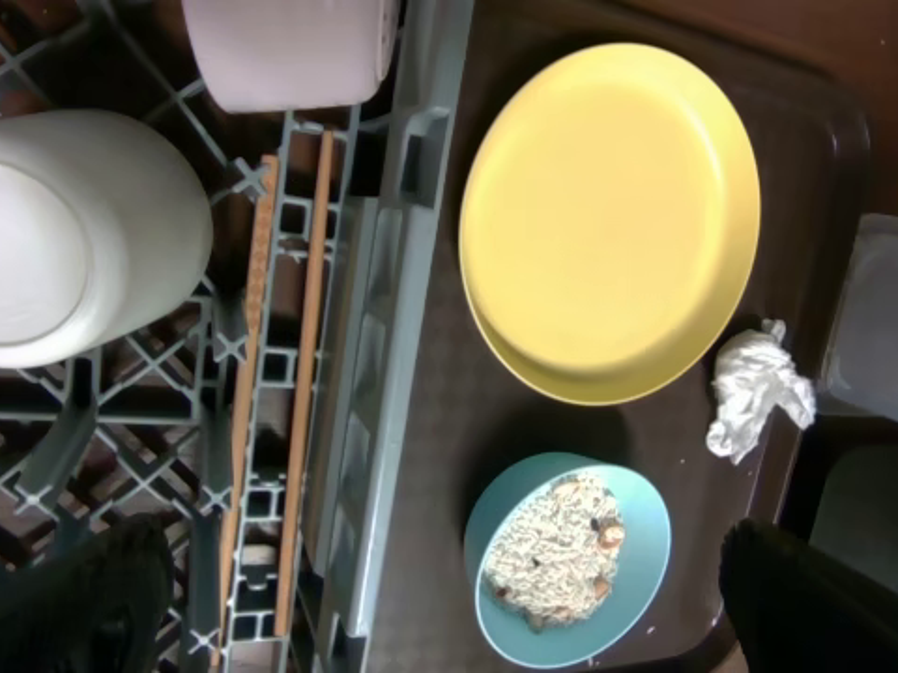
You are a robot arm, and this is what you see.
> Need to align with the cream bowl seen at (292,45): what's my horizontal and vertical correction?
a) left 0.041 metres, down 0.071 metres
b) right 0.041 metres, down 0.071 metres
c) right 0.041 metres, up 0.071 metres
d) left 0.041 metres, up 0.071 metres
d)
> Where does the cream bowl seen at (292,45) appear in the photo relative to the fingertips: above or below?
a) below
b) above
b)
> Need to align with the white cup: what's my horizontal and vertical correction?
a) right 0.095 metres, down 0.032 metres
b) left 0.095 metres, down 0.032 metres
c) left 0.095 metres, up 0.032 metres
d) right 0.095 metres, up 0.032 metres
c)
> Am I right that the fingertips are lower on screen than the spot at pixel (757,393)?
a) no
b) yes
b)
